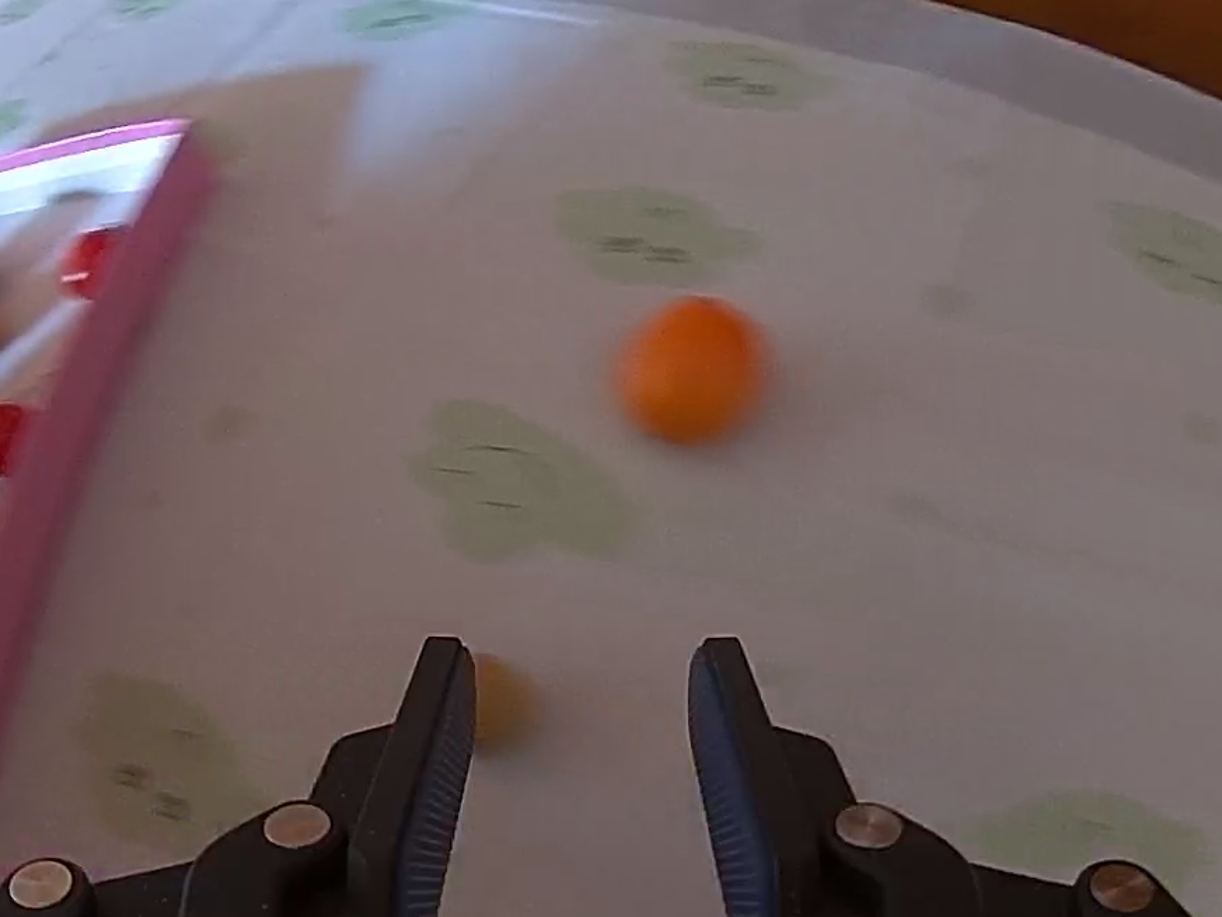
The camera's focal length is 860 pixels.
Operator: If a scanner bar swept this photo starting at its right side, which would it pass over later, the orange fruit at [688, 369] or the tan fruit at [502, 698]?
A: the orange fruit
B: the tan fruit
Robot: B
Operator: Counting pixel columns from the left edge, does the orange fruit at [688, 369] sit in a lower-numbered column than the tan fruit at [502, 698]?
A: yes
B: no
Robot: B
